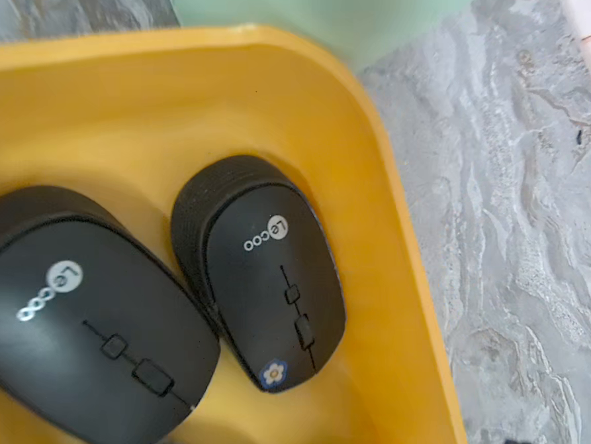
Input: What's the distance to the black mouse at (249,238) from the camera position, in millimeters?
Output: 167 mm.
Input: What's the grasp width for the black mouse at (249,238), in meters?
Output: 0.054 m.
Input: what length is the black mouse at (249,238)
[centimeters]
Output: 9.2 cm.
